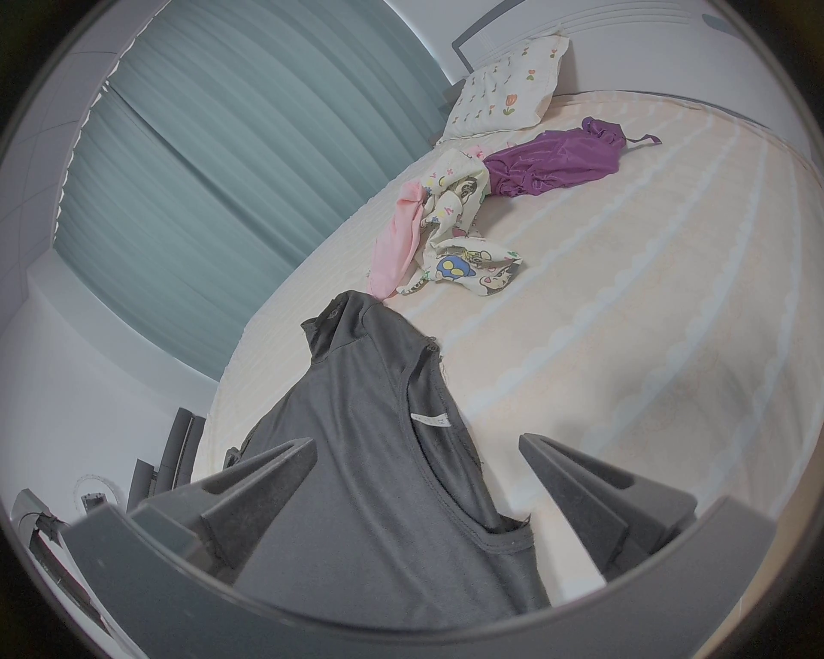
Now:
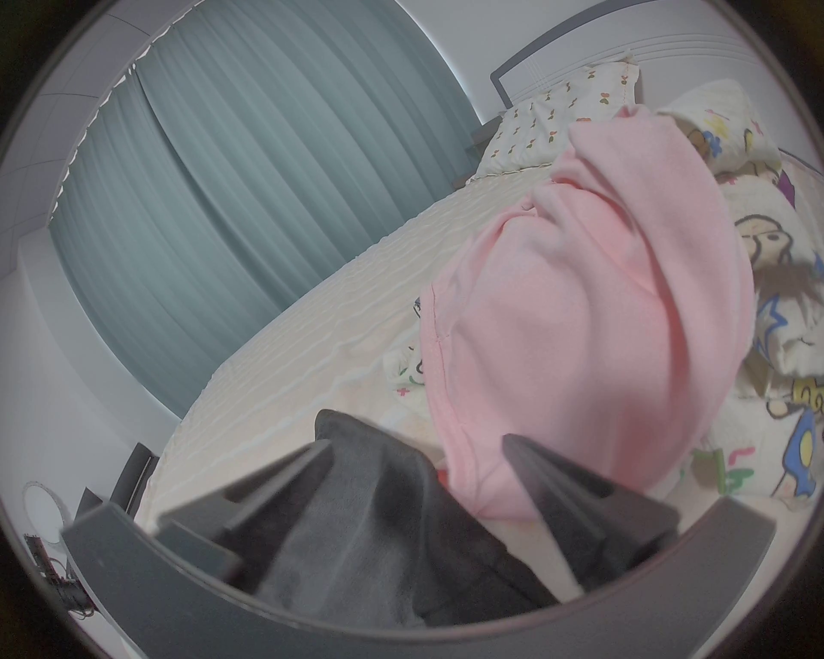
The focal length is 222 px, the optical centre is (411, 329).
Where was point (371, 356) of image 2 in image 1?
[360, 273]
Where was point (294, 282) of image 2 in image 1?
[301, 242]
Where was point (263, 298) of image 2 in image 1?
[277, 260]
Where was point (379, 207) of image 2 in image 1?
[365, 170]
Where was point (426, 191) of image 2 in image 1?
[405, 151]
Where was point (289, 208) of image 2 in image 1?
[288, 181]
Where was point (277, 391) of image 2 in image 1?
[314, 304]
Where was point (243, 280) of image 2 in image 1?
[257, 248]
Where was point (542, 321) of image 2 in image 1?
[387, 246]
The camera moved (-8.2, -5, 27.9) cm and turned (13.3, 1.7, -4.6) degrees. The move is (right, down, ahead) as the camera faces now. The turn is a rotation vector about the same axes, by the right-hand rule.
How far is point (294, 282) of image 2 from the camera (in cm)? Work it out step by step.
Match in image 1: (301, 242)
Lens distortion: too large to triangulate
Depth by eye ≈ 122.8 cm
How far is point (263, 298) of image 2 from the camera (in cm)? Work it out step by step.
Match in image 1: (277, 260)
Lens distortion: too large to triangulate
Depth by eye ≈ 121.4 cm
